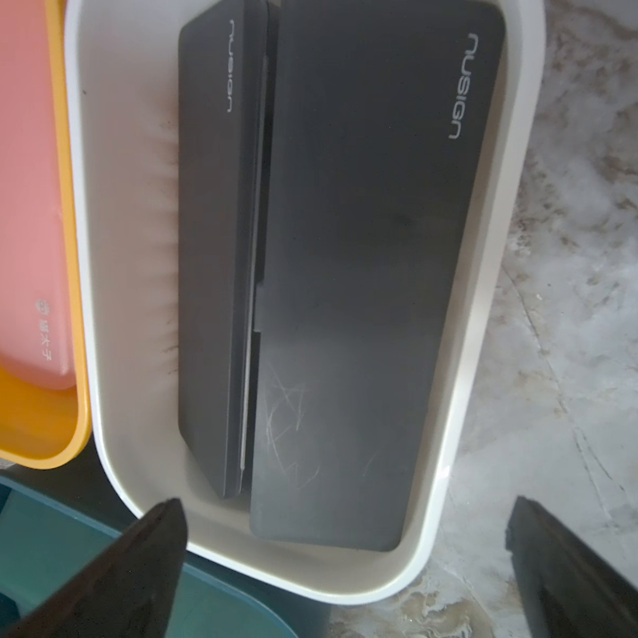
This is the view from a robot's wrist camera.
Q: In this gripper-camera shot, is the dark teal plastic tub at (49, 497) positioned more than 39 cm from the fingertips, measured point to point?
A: no
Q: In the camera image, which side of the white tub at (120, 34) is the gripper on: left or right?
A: right
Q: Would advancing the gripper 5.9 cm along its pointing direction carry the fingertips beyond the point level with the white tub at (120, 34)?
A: no
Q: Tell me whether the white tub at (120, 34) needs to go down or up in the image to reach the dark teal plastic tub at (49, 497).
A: down
